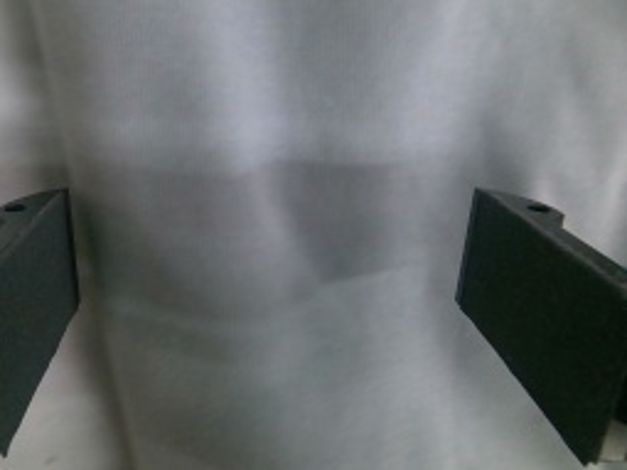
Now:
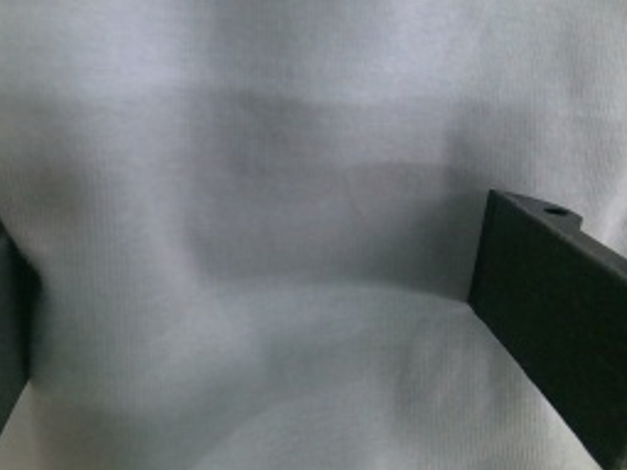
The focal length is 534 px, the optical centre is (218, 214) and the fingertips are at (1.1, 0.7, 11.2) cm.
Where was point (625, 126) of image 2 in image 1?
[618, 111]
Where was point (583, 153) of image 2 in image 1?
[589, 133]
